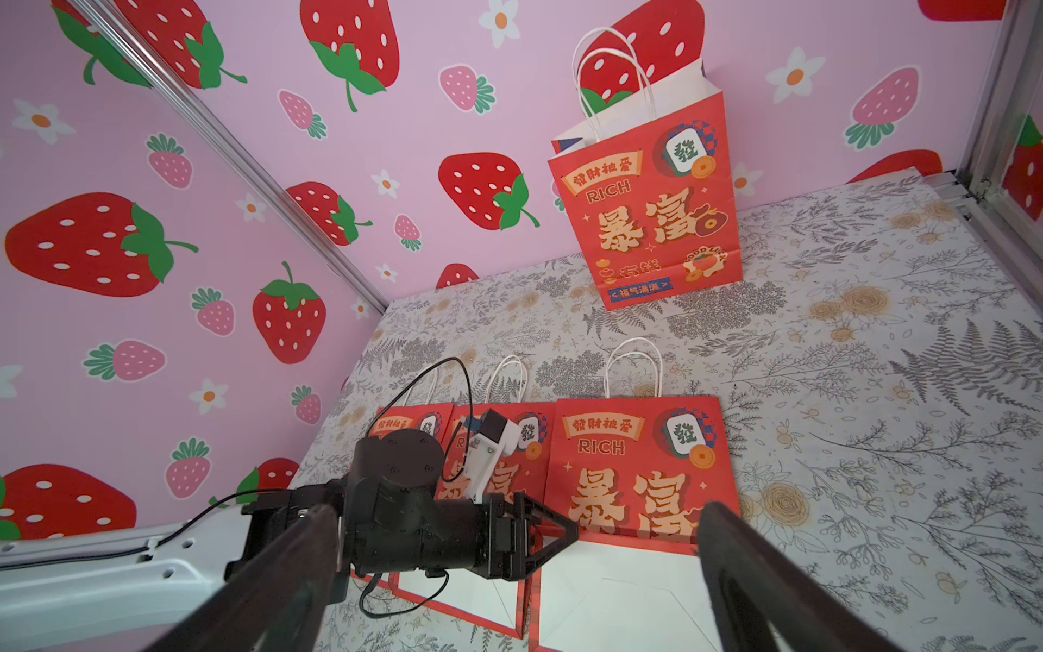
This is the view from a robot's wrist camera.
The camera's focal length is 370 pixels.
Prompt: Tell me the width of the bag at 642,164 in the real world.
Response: 21.5 cm

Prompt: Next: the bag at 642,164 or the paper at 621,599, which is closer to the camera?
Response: The paper

